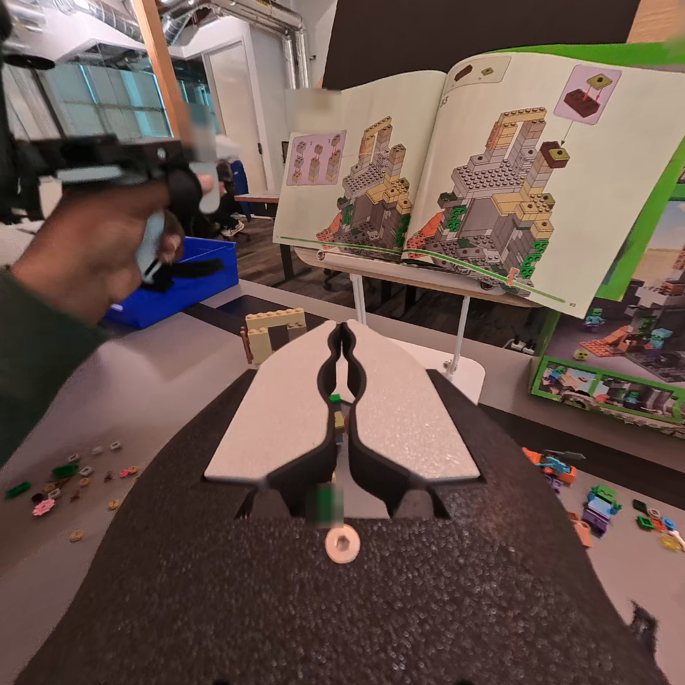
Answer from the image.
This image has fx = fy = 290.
How far from the camera would you say the green set box near <611, 333> is? Tell me briefly.

30.4 centimetres.

How far from the camera would you say the booklet near <463, 178> is? Tell me briefly.

24.2 centimetres.

How far from the camera would you say the surface at <88, 52> is? Tell me briefly.

471.0 centimetres.

How far from the camera would you say the blue bin near <185, 293> is? Tell me briefly.

62.5 centimetres.

